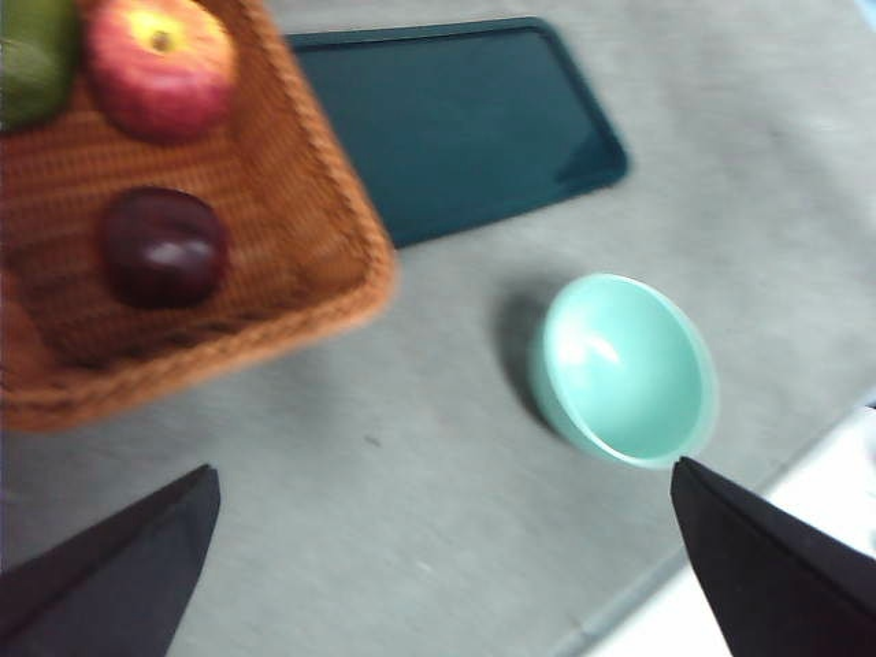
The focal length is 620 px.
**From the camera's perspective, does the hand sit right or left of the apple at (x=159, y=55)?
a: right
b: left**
a

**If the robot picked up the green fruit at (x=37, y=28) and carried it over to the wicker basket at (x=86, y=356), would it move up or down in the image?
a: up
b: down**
b

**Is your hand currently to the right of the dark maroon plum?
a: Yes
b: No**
a

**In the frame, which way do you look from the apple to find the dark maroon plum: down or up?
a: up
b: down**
b

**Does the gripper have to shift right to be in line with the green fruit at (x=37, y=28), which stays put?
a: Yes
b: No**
b

